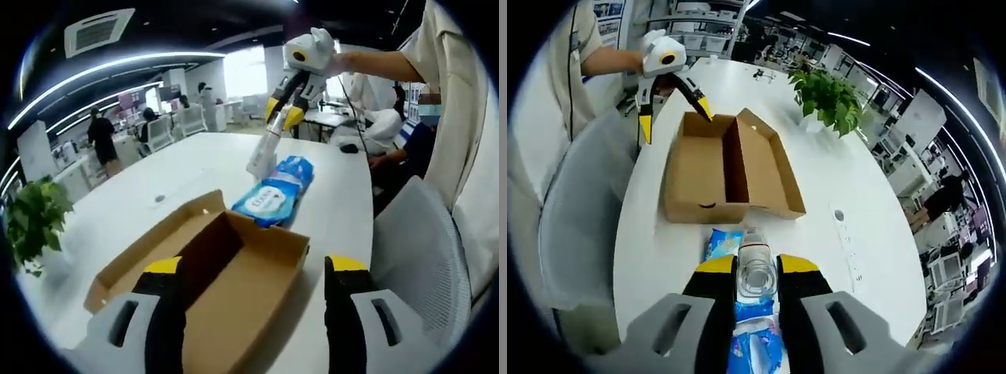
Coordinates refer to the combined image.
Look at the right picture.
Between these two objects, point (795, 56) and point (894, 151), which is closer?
point (894, 151)

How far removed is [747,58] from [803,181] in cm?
297.7

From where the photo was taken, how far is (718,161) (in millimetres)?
447

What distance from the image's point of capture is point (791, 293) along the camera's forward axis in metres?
0.062

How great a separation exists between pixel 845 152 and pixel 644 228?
870 mm

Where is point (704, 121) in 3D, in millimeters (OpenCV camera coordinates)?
(-156, -183, 440)

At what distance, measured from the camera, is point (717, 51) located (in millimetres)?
1675

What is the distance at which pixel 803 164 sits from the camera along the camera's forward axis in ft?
1.837

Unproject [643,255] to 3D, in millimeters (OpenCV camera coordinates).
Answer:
(-225, 143, 246)

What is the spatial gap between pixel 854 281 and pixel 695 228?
44.2 cm

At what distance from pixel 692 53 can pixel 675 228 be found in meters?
2.377

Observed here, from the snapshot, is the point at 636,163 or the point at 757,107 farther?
the point at 757,107

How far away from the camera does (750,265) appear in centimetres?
10.4

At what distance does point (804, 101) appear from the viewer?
61.4cm

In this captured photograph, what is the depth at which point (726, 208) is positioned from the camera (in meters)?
0.287

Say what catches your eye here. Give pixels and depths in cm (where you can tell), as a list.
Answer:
- small socket plate (850, 249): 40.0 cm
- clear plastic bottle (756, 274)
- blue wipes pack (739, 311): 21.7 cm
- open cardboard shoe box (694, 175): 39.4 cm
- potted plant (830, 94): 52.6 cm
- grey mesh chair (573, 218)

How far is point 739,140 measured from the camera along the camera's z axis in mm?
397

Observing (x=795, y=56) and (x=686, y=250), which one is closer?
(x=686, y=250)
